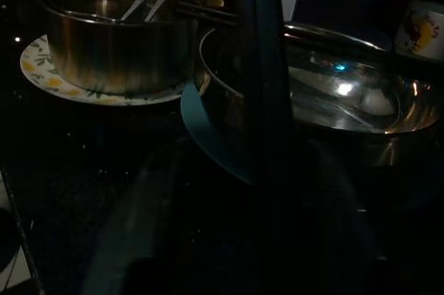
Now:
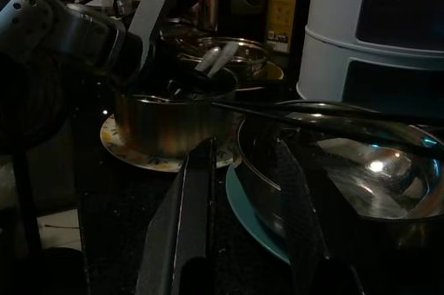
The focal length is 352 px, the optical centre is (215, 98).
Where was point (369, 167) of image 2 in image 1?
[334, 89]
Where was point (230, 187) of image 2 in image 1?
[187, 117]
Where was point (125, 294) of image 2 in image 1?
[76, 245]
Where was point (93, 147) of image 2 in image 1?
[8, 80]
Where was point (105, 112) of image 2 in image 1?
[18, 39]
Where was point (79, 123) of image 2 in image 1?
out of view
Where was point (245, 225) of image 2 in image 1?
[211, 155]
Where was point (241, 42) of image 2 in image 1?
out of view
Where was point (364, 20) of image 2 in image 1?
out of view
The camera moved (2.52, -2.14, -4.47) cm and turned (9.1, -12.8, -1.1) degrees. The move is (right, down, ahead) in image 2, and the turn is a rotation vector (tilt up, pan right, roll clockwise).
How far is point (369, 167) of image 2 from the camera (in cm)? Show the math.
Same point in image 1: (334, 89)
Lens distortion: small
With the camera's turn undone = (334, 89) rotated by (-9.1, 12.8, 1.1) degrees = (432, 151)
Shift in x = 432 − 369 = 63 px
Pixels from centre = 432 − 215 = 217 px
Depth = (focal length × move right − pixels from centre × move ahead) / shift = (352 × 2.52 − 217 × (-4.47)) / 63 = (887.04 − (-969.99)) / 63 = 1857.03 / 63 = 29.5 cm
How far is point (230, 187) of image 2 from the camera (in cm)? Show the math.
Same point in image 1: (187, 117)
Lens distortion: small
With the camera's turn undone = (187, 117) rotated by (-9.1, 12.8, 1.1) degrees = (266, 175)
Shift in x = 266 − 230 = 36 px
Pixels from centre = 266 − 215 = 51 px
Depth = (focal length × move right − pixels from centre × move ahead) / shift = (352 × 2.52 − 51 × (-4.47)) / 36 = (887.04 − (-227.97)) / 36 = 1115.01 / 36 = 31.0 cm
